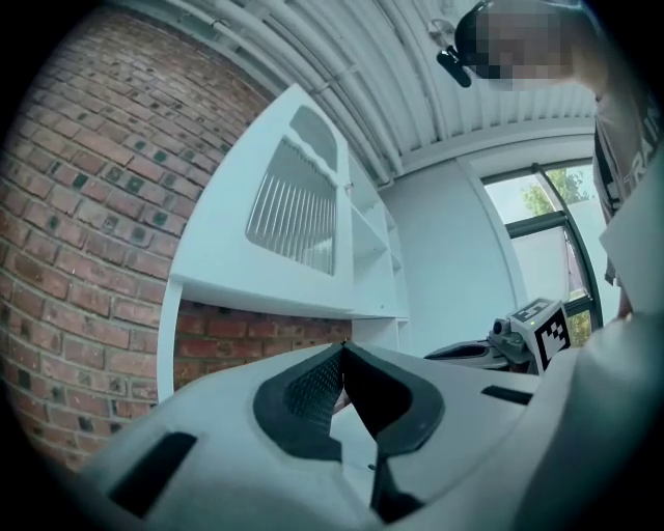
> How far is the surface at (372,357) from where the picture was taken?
3.5 in
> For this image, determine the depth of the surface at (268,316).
19.2 in
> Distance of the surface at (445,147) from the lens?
46.8 in
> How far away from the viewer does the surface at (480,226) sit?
39.3 in
